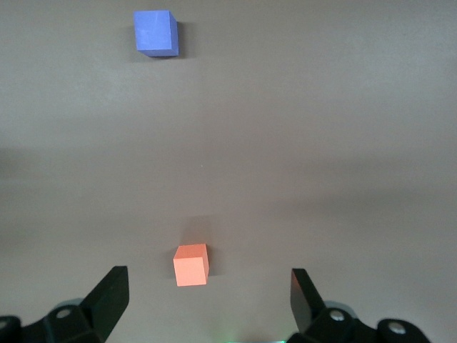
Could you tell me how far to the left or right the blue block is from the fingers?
Left by 110 millimeters
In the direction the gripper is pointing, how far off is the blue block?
327 millimeters
